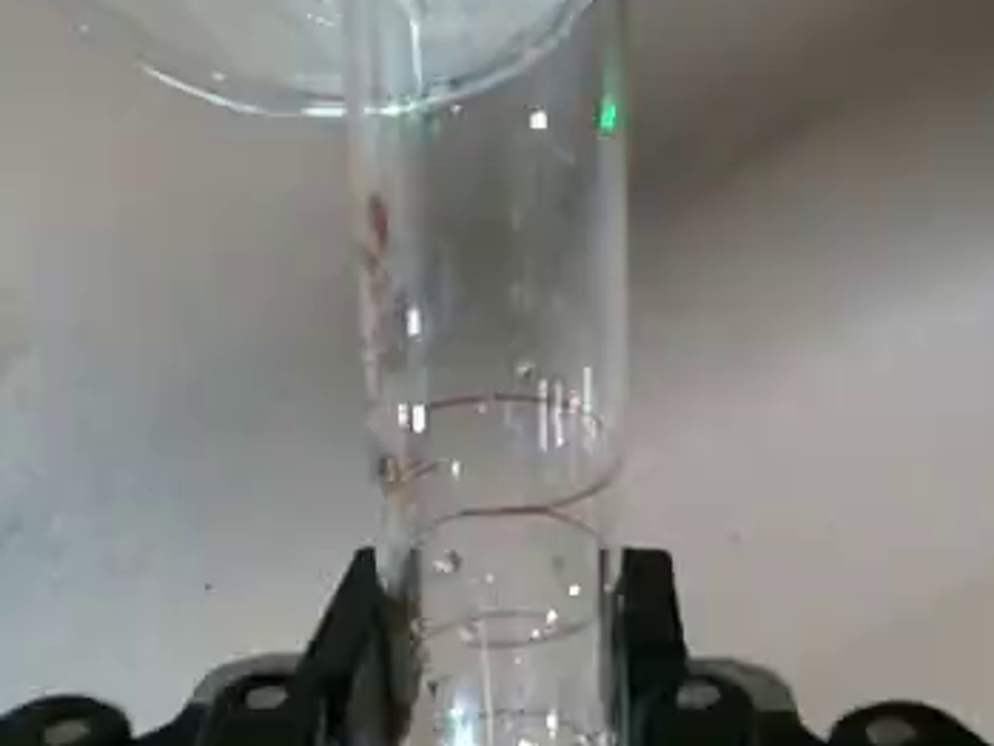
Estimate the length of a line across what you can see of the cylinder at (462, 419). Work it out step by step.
Physical size ≈ 3.0 cm
Edges: (372, 421), (622, 417)
Apparent size = √((622 − 372)² + (421 − 417)²) = 250 px
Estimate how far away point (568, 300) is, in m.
0.127
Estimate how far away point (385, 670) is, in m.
0.134
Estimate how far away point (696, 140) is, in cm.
41.2
